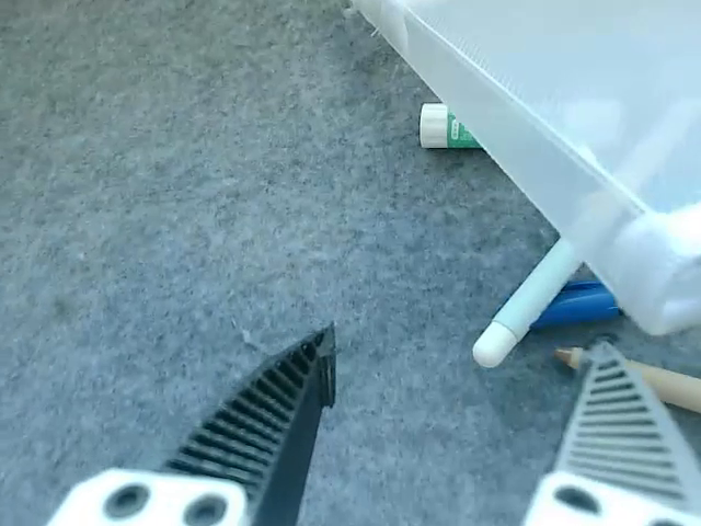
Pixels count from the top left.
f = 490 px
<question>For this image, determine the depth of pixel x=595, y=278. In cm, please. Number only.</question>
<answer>20.0</answer>
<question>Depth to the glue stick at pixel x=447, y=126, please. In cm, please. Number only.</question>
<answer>23.1</answer>
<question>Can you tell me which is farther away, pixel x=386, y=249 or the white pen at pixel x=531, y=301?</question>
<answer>pixel x=386, y=249</answer>
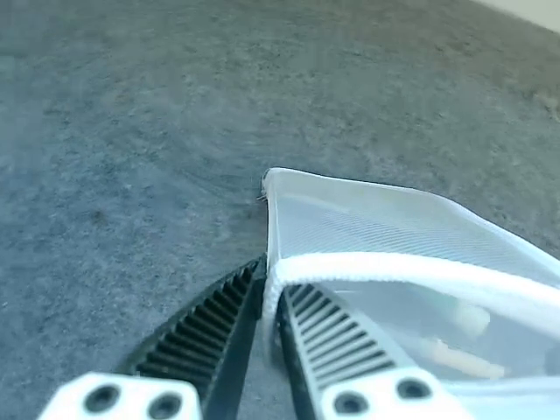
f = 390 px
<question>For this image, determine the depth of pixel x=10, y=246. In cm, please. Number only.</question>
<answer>27.2</answer>
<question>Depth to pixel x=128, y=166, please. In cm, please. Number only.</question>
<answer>30.4</answer>
